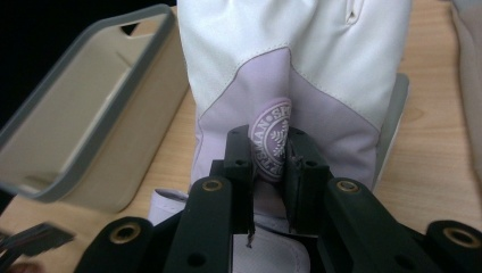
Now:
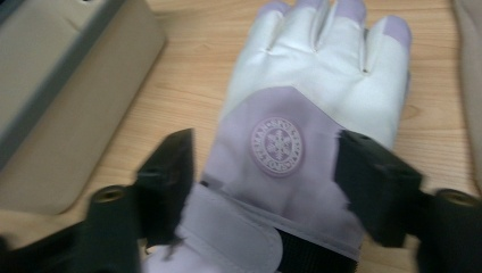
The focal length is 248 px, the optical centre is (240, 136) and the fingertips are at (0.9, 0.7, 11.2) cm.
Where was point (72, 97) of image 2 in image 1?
[129, 116]
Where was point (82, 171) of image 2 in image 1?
[135, 176]
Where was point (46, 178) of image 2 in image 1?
[110, 181]
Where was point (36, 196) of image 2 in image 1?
[104, 195]
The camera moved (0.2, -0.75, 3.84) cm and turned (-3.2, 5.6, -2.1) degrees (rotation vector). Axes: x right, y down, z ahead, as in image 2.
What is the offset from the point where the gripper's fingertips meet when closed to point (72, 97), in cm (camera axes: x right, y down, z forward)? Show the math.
Match in image 1: (129, 116)
Lens distortion: small
Corrected for the turn = (129, 116) rotated by (3.2, -5.6, 2.1) degrees = (99, 96)
Parallax in x = 99 − 72 = 27 px
Pixels from centre = 99 − 240 = -141 px
Depth = (focal length × move right − pixels from centre × move ahead) ÷ parallax = (248 × 0.2 − (-141) × 3.84) ÷ 27 = (49.6 − (-541.44)) ÷ 27 = 591.04 ÷ 27 = 21.9 cm
Right of the camera ≈ -15.0 cm
Down from the camera ≈ -3.5 cm
From the fingertips = (right, down, depth) − fingertips = (-15.0, -3.5, 21.9) − (0.9, 0.7, 11.2) = (-15.9, -4.2, 10.7) cm
Is that point where the fingertips would close? no
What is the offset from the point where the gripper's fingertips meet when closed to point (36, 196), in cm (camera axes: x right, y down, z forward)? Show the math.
Match in image 1: (104, 195)
Lens distortion: small
Corrected for the turn = (104, 195) rotated by (3.2, -5.6, 2.1) degrees = (70, 178)
Parallax in x = 70 − 36 = 34 px
Pixels from centre = 70 − 240 = -170 px
Depth = (focal length × move right − pixels from centre × move ahead) ÷ parallax = (248 × 0.2 − (-170) × 3.84) ÷ 34 = (49.6 − (-652.8)) ÷ 34 = 702.4 ÷ 34 = 20.7 cm
Right of the camera ≈ -17.2 cm
Down from the camera ≈ 5.1 cm
From the fingertips = (right, down, depth) − fingertips = (-17.2, 5.1, 20.7) − (0.9, 0.7, 11.2) = (-18.1, 4.4, 9.5) cm
Is that point where the fingertips would close? no
